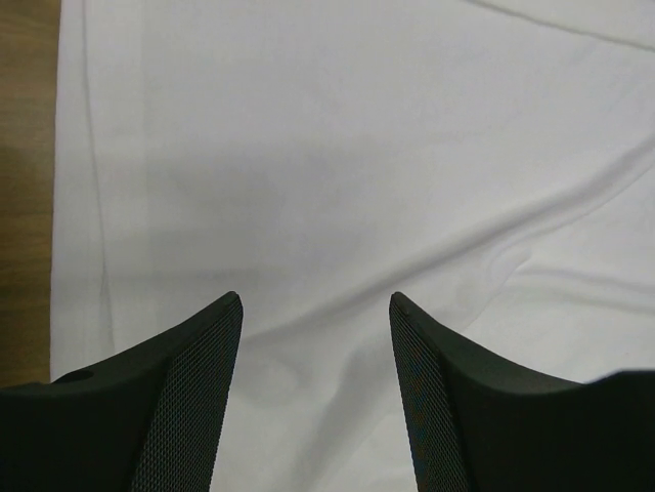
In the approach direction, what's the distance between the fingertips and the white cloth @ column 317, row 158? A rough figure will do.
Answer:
roughly 4 in
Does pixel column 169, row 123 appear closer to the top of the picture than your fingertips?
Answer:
yes
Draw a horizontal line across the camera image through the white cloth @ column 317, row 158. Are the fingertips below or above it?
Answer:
below
